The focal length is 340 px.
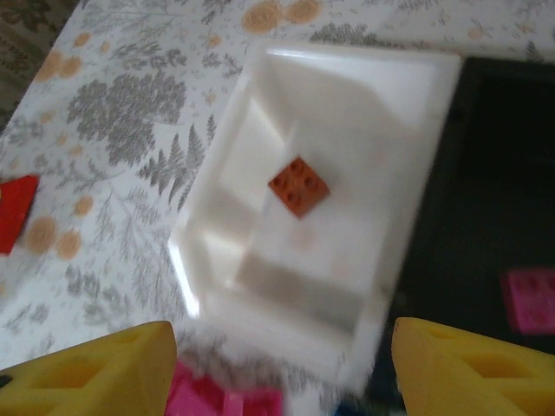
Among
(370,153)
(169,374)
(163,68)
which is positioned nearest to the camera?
(169,374)

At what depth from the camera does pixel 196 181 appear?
0.650 ft

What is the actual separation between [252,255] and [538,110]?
0.195 metres

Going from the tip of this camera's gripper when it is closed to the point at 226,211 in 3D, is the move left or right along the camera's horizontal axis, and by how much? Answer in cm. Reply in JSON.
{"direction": "left", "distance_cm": 3.5}

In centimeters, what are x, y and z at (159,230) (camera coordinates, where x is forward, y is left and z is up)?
(29.1, 10.4, -1.9)

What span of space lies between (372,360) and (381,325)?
28mm

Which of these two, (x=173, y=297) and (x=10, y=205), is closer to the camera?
(x=173, y=297)

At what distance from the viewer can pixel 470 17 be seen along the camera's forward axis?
25.8cm

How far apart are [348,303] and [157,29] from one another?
34.5 centimetres

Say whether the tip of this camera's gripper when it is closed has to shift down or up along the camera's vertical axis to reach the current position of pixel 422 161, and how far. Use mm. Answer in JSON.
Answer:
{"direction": "up", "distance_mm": 58}

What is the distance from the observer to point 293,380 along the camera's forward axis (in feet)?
0.736

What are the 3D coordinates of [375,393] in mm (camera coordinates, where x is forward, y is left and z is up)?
(175, -50, -97)

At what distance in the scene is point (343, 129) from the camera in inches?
10.36

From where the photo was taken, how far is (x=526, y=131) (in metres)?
0.191

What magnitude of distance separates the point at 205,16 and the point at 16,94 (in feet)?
1.047

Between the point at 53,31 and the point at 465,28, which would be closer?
the point at 465,28

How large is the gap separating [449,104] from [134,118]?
29.1cm

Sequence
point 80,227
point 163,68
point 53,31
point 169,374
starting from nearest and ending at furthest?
point 169,374
point 80,227
point 163,68
point 53,31

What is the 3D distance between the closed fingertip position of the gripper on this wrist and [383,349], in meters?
0.081

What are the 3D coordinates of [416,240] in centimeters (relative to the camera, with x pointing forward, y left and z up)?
(15.1, -6.1, -1.5)

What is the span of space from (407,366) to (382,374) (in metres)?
0.091

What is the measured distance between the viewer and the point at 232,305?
206 mm

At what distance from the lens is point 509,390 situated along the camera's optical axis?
2.28 inches

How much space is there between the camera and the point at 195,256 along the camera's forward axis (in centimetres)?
20.0

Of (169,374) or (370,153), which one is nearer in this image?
(169,374)

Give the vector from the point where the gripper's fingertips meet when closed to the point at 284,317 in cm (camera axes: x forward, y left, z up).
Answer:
(10.5, -0.1, -2.9)

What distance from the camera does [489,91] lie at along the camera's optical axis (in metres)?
0.168
